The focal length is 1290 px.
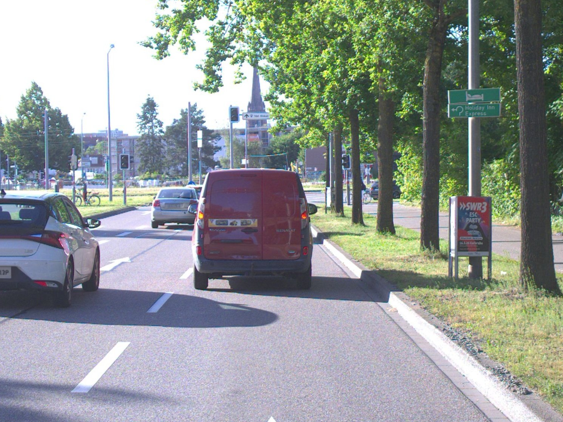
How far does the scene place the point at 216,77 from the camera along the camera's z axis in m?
36.0

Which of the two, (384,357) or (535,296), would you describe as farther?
(535,296)

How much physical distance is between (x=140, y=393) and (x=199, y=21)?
2355cm

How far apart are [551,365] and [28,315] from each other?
7.45 meters

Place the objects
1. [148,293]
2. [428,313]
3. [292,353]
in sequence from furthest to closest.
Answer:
[148,293]
[428,313]
[292,353]

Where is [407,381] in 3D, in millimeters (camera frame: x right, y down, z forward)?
(993, 1334, 10192)

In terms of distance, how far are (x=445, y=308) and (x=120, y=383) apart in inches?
195

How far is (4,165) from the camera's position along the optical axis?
143 feet

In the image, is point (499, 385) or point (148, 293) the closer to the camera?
point (499, 385)

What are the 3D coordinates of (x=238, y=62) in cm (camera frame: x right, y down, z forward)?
(-119, -412, 3606)

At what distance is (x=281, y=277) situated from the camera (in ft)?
62.1

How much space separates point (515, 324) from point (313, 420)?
444 cm

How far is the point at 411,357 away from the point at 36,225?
532cm

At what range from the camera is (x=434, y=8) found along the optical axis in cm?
2638

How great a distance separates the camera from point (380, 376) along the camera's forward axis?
1053 centimetres

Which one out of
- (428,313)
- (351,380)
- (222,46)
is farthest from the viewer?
(222,46)

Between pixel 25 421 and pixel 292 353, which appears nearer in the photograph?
pixel 25 421

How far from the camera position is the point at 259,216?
1804cm

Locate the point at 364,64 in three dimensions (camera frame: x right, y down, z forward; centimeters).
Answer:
(242, -426, 3774)

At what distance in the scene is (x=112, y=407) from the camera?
29.4 ft

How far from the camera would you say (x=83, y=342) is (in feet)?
41.5

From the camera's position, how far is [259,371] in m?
10.6

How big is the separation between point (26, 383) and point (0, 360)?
1473mm
